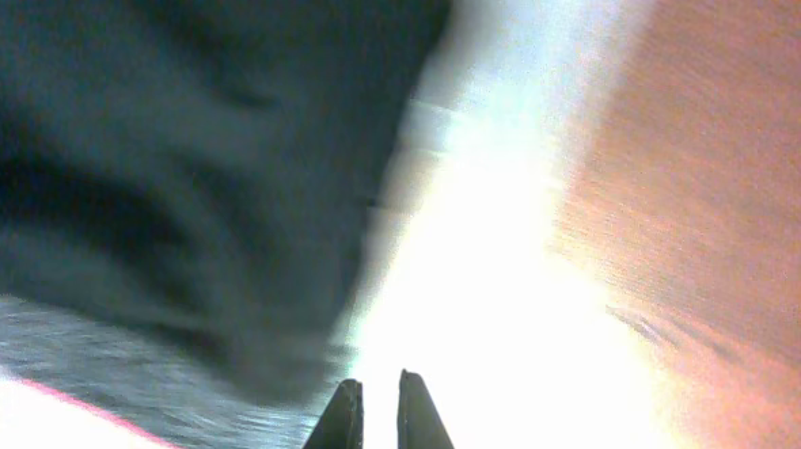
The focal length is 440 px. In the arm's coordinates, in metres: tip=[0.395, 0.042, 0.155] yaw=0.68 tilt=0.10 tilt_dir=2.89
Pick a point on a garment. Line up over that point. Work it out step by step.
Garment: pixel (166, 139)
Spot straight below the gripper: (382, 205)
Gap right in the image ≈ -0.119 m
Gap up in the image ≈ 0.036 m
Image right, in the arm's axes = (cos(yaw), sin(yaw)) = (cos(0.68), sin(0.68)) = (0.778, 0.629)
Image up, in the arm's axes = (-sin(yaw), cos(yaw)) = (-0.629, 0.778)
Move = gap right * image right + gap up * image up = -0.119 * (0.778, 0.629) + 0.036 * (-0.629, 0.778) = (-0.115, -0.047) m
Target = tip + move = (0.395, 0.042) + (-0.115, -0.047) = (0.280, -0.005) m
Length of the move = sqrt((-0.115)^2 + (-0.047)^2) = 0.124 m
Lined up already (within 0.02 m)? 0.124 >= 0.02, so no
